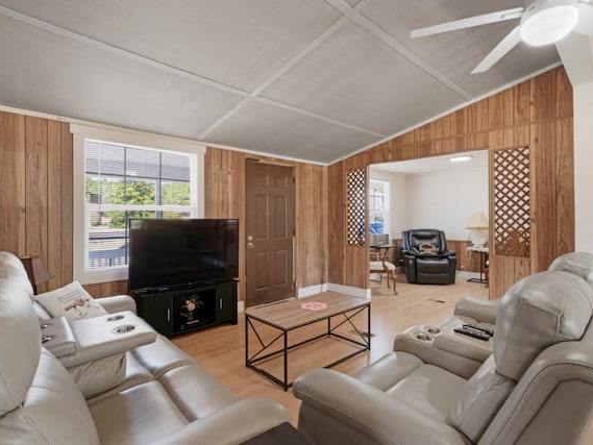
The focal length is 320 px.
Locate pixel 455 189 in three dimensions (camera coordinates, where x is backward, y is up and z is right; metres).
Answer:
(-7.14, 0.76, 3.66)

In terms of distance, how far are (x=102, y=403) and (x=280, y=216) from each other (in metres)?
3.65

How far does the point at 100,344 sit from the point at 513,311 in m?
1.66

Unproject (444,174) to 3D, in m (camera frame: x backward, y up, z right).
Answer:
(-7.33, 1.13, 3.49)

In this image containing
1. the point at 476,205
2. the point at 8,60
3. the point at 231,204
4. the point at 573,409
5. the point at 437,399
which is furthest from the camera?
the point at 476,205

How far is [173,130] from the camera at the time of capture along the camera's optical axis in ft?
11.8

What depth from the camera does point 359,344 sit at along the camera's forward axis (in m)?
3.15

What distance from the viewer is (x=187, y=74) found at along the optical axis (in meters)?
2.68

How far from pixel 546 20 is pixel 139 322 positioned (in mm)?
2772

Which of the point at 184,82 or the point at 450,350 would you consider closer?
the point at 450,350

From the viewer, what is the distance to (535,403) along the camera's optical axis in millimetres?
812

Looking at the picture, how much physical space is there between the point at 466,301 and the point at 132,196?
11.4ft

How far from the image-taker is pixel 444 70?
10.4 ft

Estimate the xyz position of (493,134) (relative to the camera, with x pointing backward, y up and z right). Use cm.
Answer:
(-378, 107, 240)

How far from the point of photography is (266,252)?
4746 millimetres

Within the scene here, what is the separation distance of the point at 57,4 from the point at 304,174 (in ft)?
12.0

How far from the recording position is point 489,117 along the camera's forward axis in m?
3.80

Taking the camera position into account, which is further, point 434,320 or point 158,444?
point 434,320

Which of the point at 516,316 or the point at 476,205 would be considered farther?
the point at 476,205

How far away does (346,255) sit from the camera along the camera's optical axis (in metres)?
5.30

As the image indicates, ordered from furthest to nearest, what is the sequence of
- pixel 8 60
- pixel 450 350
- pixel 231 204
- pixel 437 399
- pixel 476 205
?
pixel 476 205
pixel 231 204
pixel 8 60
pixel 450 350
pixel 437 399

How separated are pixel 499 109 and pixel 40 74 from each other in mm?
4568

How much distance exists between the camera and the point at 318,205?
17.9ft
